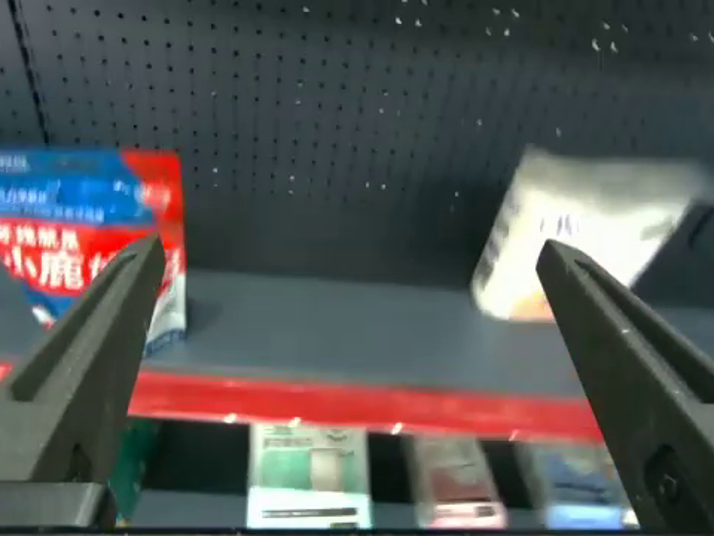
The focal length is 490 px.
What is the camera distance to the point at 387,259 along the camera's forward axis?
0.567 m

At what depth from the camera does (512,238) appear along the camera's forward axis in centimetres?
45.6

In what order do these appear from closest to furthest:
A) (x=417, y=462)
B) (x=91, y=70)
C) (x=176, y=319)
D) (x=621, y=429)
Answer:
(x=621, y=429) < (x=176, y=319) < (x=91, y=70) < (x=417, y=462)

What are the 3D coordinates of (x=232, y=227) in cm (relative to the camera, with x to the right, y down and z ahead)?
(-15.1, -4.9, 58.5)

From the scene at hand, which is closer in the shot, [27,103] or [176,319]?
[176,319]

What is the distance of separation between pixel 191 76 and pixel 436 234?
349 millimetres

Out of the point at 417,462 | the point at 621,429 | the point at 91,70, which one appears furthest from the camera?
the point at 417,462

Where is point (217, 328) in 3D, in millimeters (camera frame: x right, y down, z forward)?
(-129, 56, 442)

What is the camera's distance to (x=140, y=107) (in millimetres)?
582

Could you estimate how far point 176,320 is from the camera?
400 mm

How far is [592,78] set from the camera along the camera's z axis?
59.5 cm

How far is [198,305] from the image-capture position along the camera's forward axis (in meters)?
0.461

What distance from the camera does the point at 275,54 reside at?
56.0cm

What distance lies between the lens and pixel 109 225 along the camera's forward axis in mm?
328

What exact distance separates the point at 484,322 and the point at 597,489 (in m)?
0.459

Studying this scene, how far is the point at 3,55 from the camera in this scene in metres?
0.538

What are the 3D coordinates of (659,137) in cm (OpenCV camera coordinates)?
(36.3, -15.7, 62.7)

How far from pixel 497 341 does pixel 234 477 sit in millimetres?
521

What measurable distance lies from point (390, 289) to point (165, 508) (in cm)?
52.8

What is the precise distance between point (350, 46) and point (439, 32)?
3.92 inches

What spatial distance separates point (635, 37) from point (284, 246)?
45.3cm

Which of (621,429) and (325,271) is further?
(325,271)

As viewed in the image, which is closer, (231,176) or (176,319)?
(176,319)
